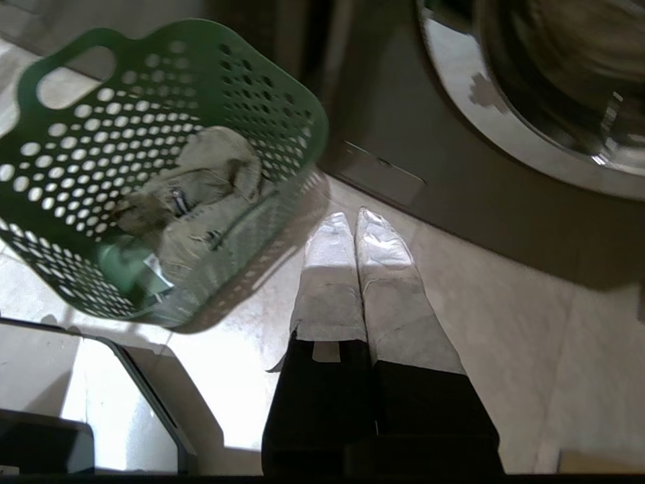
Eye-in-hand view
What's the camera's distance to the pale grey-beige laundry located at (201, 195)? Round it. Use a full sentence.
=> The pale grey-beige laundry located at (201, 195) has a depth from the camera of 74 cm.
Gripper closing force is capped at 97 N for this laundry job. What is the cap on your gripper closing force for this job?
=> 97 N
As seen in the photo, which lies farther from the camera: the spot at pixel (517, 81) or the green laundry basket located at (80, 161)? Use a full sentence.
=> Between the spot at pixel (517, 81) and the green laundry basket located at (80, 161), the more distant from the lens is the green laundry basket located at (80, 161).
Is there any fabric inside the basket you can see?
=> Yes, there is some fabric in the basket.
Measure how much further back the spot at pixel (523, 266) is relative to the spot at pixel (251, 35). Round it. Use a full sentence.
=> Relative to the spot at pixel (251, 35), the spot at pixel (523, 266) is further back by 24 cm.
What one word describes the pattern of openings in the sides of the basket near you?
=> Perforated
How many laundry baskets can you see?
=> One basket
